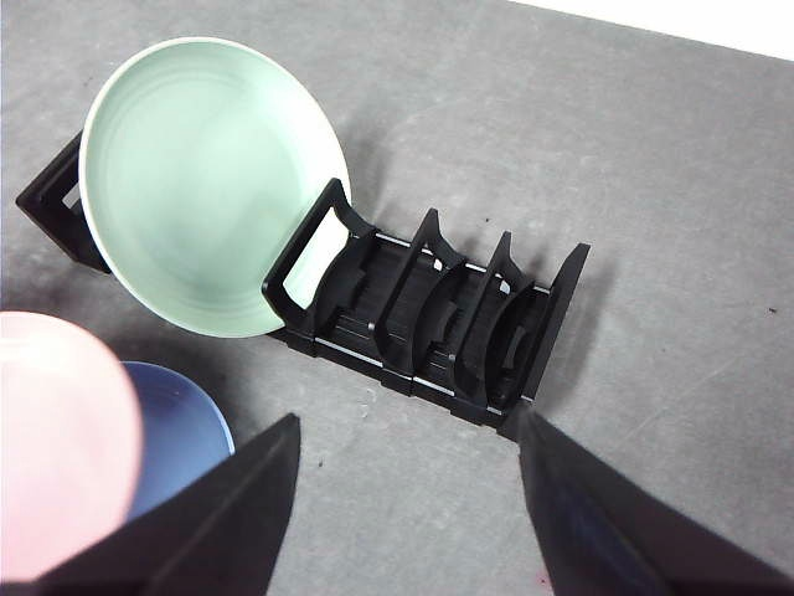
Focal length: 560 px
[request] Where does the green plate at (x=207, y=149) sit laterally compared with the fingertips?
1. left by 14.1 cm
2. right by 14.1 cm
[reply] 1
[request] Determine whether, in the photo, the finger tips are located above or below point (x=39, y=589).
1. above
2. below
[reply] 1
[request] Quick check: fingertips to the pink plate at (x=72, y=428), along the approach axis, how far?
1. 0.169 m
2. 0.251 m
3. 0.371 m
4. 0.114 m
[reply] 1
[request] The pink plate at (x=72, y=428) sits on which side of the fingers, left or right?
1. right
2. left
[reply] 2
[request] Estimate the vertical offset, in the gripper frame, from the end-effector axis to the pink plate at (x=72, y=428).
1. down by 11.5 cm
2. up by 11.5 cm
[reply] 1
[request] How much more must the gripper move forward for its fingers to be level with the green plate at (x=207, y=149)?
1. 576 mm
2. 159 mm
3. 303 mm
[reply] 3
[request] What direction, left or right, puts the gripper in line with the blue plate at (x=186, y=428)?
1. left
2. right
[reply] 1
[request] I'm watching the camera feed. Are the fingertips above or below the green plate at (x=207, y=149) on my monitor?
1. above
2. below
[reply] 2
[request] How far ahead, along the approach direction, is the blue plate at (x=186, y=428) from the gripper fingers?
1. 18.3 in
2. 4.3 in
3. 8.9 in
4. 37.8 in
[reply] 3
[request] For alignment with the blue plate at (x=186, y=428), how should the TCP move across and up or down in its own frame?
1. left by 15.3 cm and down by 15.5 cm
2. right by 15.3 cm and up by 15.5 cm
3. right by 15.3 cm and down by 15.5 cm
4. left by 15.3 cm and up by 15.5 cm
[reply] 1
